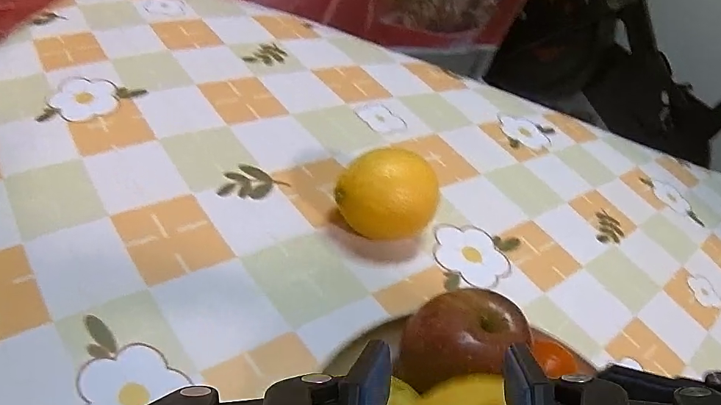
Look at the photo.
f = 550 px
If this photo were rotated 180 degrees, which would then sit nearer the top edge, the apple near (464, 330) or the yellow lemon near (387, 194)?
Answer:
the apple
If the items were numbered upward starting from the bottom of the picture, which of the yellow lemon or the apple gets the larger number?
Answer:
the yellow lemon
